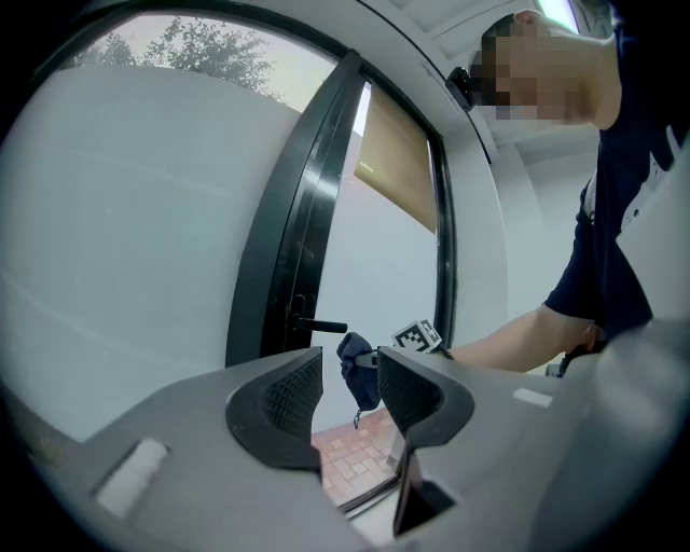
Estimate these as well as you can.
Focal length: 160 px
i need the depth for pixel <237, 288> 25 centimetres
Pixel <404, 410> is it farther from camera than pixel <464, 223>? no
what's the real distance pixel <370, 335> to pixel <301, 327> 26 centimetres
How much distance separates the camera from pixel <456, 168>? 98 centimetres
